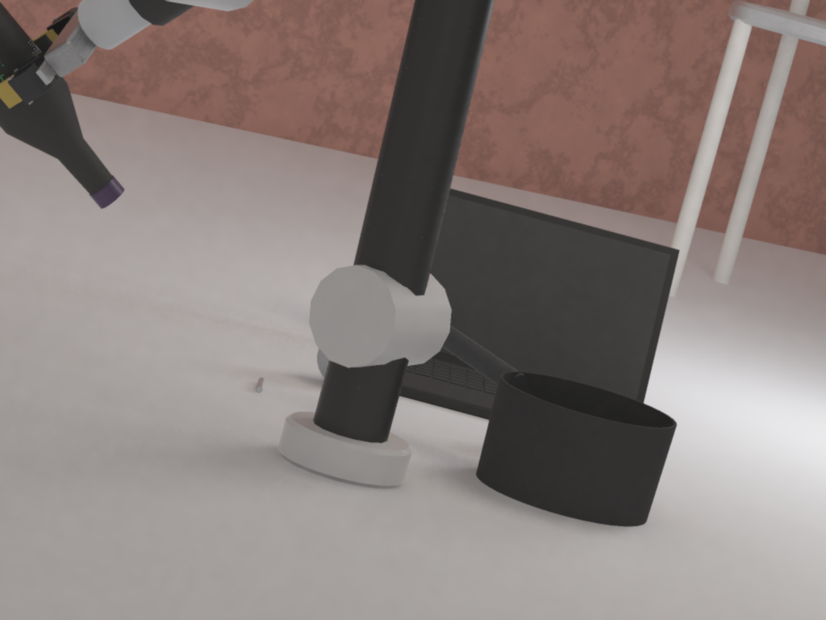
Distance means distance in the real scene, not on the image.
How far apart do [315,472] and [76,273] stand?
0.762 metres

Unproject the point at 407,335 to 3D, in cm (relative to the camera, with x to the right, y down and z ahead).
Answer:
(-0.5, 2.2, 243.3)

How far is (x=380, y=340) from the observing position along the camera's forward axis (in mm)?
2417

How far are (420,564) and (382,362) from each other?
10.59 inches

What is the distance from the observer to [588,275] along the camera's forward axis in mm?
3162

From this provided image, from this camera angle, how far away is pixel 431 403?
2.909 m

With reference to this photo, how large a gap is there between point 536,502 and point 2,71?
64.1 cm

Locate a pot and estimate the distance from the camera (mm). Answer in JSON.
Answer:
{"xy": [568, 442], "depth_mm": 2535}

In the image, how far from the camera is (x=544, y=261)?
10.374 feet

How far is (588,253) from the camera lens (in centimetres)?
316.9

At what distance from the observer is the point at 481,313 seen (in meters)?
3.138

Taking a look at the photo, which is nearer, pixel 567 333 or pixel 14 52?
pixel 14 52

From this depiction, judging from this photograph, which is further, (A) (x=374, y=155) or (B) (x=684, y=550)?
(A) (x=374, y=155)

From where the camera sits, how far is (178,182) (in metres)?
4.110

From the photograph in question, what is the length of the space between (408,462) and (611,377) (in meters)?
0.692

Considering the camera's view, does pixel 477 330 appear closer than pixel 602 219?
Yes

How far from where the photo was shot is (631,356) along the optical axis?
3140mm

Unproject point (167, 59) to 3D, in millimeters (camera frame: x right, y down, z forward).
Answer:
(-432, -440, 4965)
